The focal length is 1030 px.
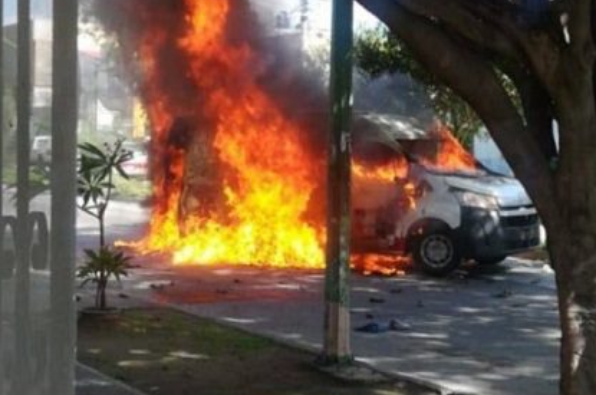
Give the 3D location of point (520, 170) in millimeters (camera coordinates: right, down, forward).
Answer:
(1209, -149, 5610)

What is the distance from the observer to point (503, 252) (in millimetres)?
13841

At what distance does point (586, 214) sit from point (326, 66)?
1189 centimetres

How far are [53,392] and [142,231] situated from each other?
53.0 feet

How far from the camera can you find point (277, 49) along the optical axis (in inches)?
631

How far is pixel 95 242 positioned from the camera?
17175 millimetres

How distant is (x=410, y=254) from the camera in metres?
14.2

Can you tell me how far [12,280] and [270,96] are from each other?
43.0 feet

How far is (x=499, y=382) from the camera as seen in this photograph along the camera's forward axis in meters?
7.79

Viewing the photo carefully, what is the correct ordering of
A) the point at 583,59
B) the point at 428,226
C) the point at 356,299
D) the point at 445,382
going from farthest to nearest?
1. the point at 428,226
2. the point at 356,299
3. the point at 445,382
4. the point at 583,59

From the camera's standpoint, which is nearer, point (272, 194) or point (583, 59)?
point (583, 59)

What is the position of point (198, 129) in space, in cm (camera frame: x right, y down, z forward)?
(-152, -103, 1569)

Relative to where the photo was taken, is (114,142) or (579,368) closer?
(579,368)

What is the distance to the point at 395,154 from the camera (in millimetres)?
14504

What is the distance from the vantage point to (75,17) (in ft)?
8.67

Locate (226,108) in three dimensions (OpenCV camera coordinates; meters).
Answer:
(-1.08, -1.34, 15.44)

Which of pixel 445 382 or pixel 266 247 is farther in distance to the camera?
pixel 266 247

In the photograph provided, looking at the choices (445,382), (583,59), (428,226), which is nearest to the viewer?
(583,59)

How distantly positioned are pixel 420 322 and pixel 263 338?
1922mm

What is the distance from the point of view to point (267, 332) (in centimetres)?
958

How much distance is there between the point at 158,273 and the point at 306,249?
2.21 m

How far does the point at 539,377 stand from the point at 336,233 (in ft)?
6.36

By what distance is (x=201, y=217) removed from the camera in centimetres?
1531
